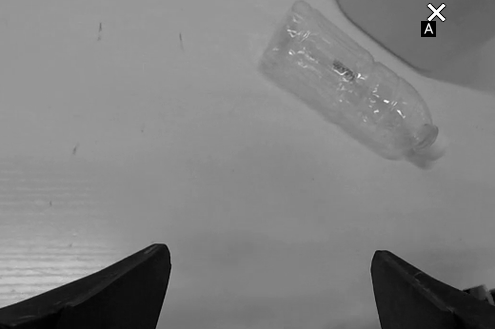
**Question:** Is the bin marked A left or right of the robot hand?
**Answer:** Right.

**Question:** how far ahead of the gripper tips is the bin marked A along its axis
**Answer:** 12.4 inches.

